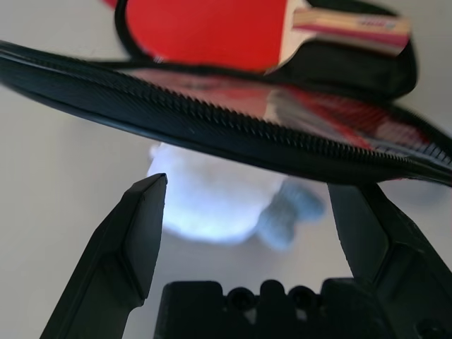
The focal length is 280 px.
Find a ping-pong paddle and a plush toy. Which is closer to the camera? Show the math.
Ping-pong paddle: at (253, 35), depth: about 25.1 cm
Plush toy: at (223, 201), depth: about 18.9 cm
Compare the depths: 18.9 < 25.1
Answer: plush toy
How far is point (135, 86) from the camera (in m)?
0.076
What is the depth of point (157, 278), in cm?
17.7
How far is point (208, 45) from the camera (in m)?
0.243
